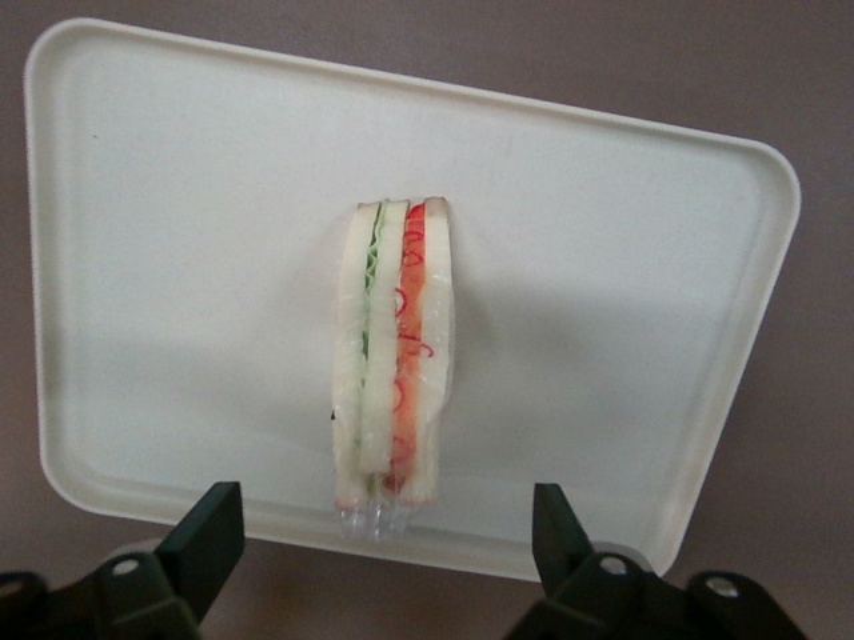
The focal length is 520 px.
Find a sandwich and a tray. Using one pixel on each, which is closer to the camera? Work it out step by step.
Sandwich: at (395, 354), depth: about 20.8 cm
Tray: at (187, 174), depth: about 26.4 cm
Comparison: 20.8 < 26.4
Closer: sandwich
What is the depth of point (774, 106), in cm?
25.0
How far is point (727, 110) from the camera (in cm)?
25.1
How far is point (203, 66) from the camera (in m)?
0.250
